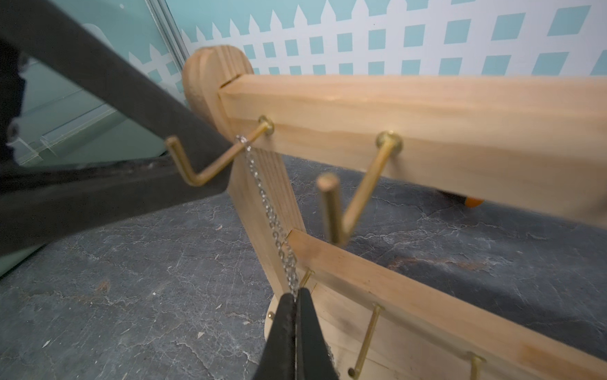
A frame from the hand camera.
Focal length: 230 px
Hey, which is nearer the camera, the peg near x=226, y=159 or the point at x=184, y=30?
The closer one is the peg near x=226, y=159.

Hey, which is nearer the camera, the point at x=558, y=18 or the point at x=539, y=373?
The closer one is the point at x=539, y=373.

Hey, which is nearer the camera, the point at x=327, y=116 or the point at x=164, y=241?
The closer one is the point at x=327, y=116.

Hey, which is nearer the camera, the point at x=440, y=3 or the point at x=190, y=49?
The closer one is the point at x=440, y=3.

Checking: how far is the peg near x=226, y=159 from the point at x=190, y=49?
That's roughly 28.8 inches.

What's the as-the-crow-flies distance from the point at x=539, y=373 to the point at x=184, y=30?
Straight line: 31.7 inches.

